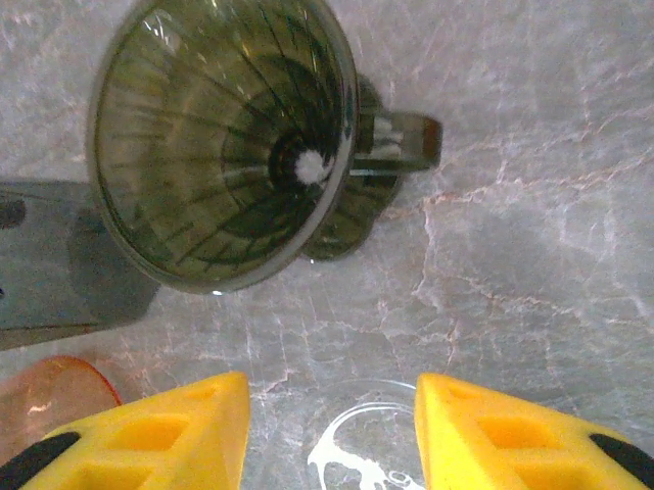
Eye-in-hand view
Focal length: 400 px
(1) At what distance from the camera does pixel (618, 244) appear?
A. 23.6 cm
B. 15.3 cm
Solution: B.
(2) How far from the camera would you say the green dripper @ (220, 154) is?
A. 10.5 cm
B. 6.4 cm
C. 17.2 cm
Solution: C.
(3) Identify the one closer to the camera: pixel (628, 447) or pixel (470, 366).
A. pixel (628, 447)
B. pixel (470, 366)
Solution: A.
